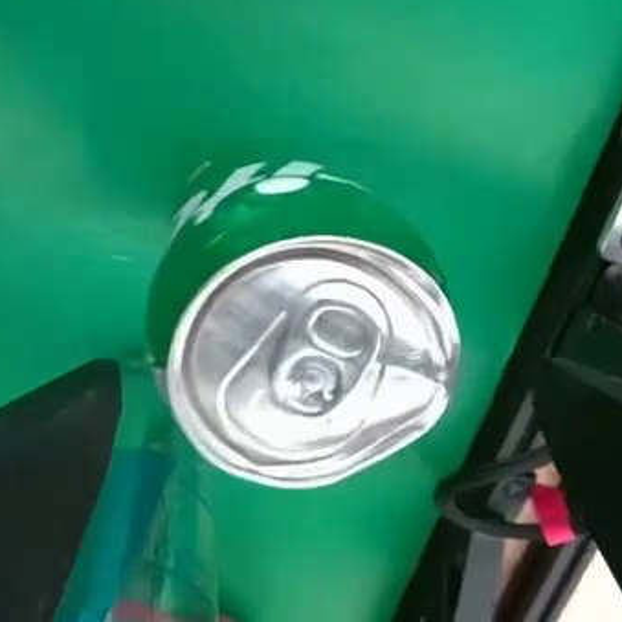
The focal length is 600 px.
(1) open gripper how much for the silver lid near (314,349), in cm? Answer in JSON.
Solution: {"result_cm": 5.6}
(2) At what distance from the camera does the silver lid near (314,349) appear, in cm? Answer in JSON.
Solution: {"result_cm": 11.4}
